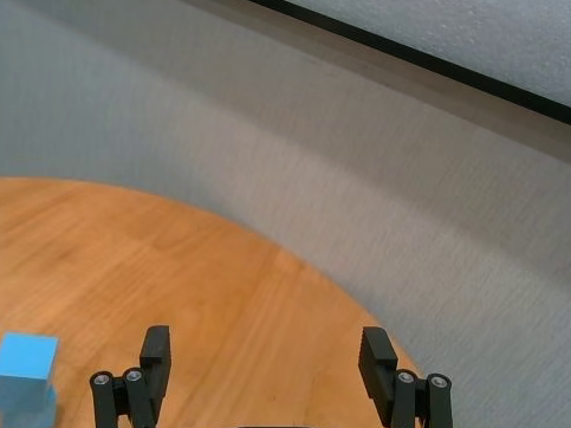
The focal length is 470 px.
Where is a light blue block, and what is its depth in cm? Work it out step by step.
Location: (20, 370)
Endpoints: (14, 412), (27, 335)
Apparent size = √((27 − 14)² + (412 − 335)²) = 78 px
Actual size ≈ 4.3 cm
Depth = focal length × actual size / apparent size = 470 × 4.3 / 78 = 25.9 cm
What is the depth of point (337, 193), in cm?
49.0
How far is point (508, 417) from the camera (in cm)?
45.0
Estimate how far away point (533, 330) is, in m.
0.415
